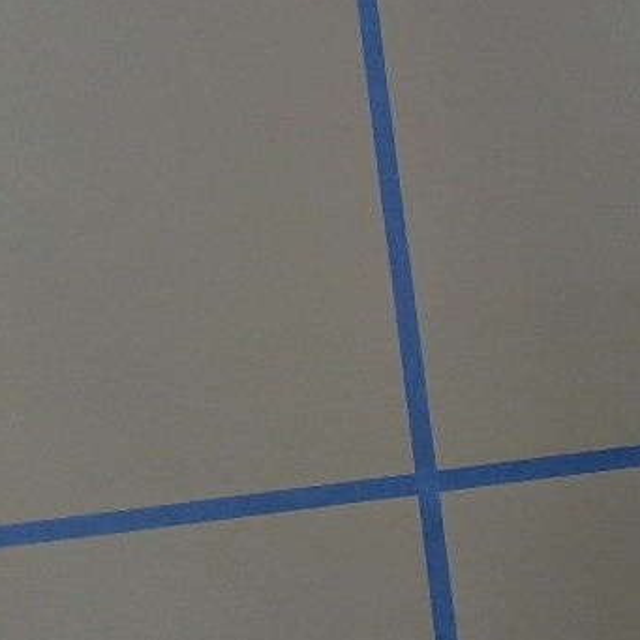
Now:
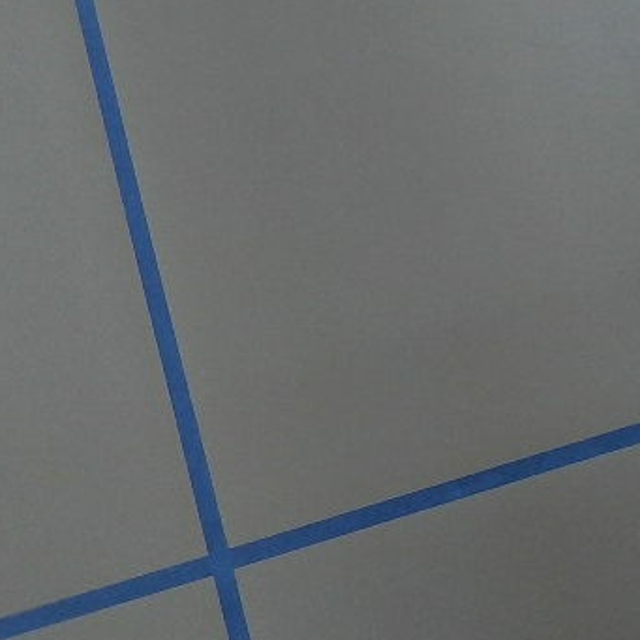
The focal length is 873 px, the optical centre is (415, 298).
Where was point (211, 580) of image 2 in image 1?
[415, 500]
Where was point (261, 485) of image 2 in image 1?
[479, 410]
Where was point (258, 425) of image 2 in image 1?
[483, 347]
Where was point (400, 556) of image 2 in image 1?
[615, 509]
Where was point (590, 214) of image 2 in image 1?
out of view
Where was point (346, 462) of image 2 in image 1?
[570, 402]
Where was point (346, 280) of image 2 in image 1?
[595, 210]
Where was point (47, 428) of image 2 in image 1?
[263, 314]
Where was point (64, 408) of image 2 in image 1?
[283, 295]
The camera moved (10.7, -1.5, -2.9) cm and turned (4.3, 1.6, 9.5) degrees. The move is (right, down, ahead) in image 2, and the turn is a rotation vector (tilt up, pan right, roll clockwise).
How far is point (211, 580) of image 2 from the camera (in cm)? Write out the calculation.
Same point in image 1: (415, 500)
Lens distortion: small
With the camera's turn undone = (415, 500) rotated by (-4.3, -1.6, -9.5) degrees = (430, 569)
Shift in x = 430 - 211 = 219 px
Pixels from centre = 430 - 415 = 15 px
Depth = (focal length * move right - pixels from centre * move ahead) / shift = (873 * 10.7 - 15 * (-2.9)) / 219 = (9341.1 - (-43.5)) / 219 = 9384.6 / 219 = 42.9 cm
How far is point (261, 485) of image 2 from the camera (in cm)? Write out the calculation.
Same point in image 1: (479, 410)
Lens distortion: small
With the camera's turn undone = (479, 410) rotated by (-4.3, -1.6, -9.5) degrees = (478, 467)
Shift in x = 478 - 261 = 217 px
Pixels from centre = 478 - 415 = 63 px
Depth = (focal length * move right - pixels from centre * move ahead) / shift = (873 * 10.7 - 63 * (-2.9)) / 217 = (9341.1 - (-182.7)) / 217 = 9523.8 / 217 = 43.9 cm
